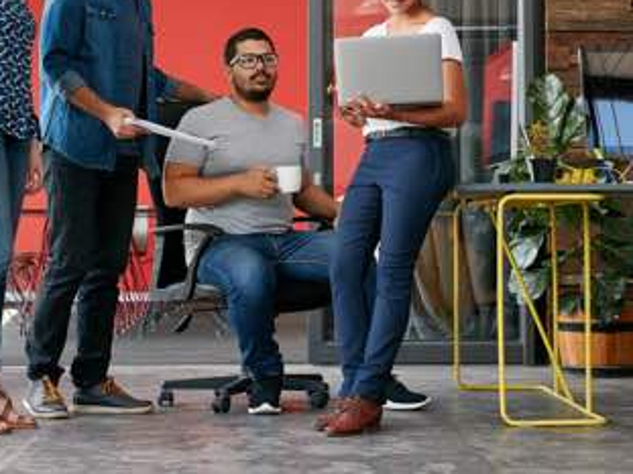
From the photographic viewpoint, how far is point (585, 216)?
4040 mm

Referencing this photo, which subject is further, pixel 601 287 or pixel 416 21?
pixel 601 287

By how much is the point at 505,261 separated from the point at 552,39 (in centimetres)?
90

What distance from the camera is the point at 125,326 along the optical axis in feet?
26.7

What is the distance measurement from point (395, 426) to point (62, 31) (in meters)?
1.45

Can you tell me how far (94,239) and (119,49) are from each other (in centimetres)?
55

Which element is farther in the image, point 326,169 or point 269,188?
point 326,169

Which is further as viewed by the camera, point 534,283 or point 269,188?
point 534,283

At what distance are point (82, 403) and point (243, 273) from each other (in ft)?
2.06

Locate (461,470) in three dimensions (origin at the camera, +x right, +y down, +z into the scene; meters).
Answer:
(0.33, 0.53, 3.53)

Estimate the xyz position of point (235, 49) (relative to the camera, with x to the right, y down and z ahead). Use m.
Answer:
(-0.25, -0.58, 4.77)

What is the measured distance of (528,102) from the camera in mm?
5942

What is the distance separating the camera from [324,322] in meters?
6.15

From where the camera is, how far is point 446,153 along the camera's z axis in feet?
13.7

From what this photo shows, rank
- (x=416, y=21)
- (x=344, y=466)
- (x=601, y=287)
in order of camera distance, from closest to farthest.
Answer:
(x=344, y=466), (x=416, y=21), (x=601, y=287)

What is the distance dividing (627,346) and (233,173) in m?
1.86

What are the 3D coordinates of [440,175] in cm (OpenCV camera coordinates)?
(33, -16, 413)

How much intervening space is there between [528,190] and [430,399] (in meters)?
1.21

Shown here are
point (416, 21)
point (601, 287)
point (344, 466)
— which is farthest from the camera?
point (601, 287)

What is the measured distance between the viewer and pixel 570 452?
382cm

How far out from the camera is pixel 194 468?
357cm

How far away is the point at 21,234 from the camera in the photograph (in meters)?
10.2

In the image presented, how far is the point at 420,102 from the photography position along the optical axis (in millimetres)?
3987
